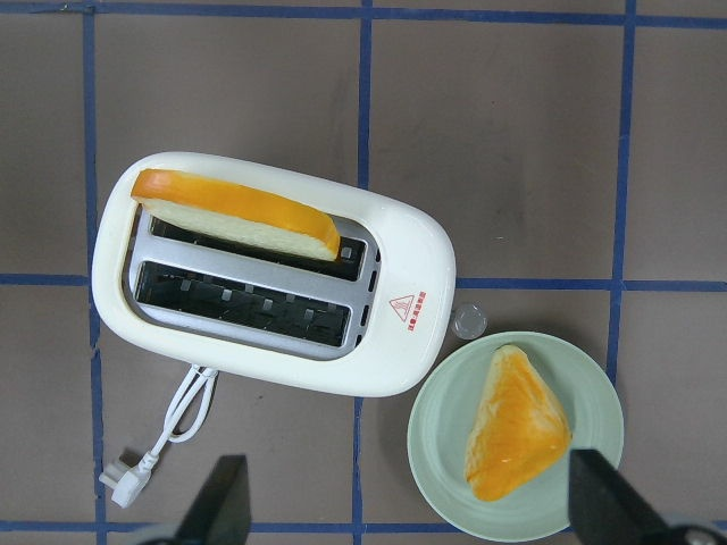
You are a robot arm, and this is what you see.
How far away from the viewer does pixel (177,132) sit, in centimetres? 47.0
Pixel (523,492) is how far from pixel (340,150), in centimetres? 36.5
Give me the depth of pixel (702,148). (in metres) 0.485
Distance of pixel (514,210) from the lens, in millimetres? 486
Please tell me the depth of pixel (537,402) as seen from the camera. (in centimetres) 45.9
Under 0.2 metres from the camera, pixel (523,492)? No
